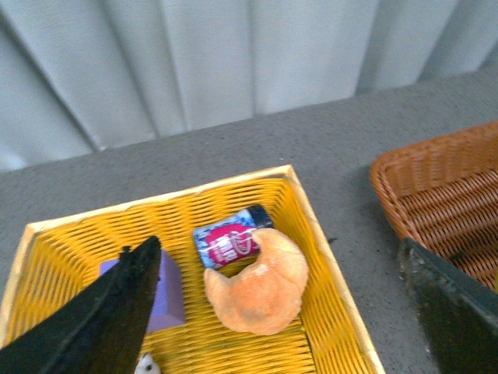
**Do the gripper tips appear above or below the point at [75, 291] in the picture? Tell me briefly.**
In the picture, the gripper tips are above the point at [75, 291].

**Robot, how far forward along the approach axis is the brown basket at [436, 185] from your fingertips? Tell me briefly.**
9.7 inches or so.

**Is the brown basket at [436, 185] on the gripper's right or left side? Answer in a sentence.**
I'm going with right.

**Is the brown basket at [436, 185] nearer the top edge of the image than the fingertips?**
Yes.

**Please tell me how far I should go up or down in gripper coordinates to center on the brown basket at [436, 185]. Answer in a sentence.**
It's 4.4 inches down.

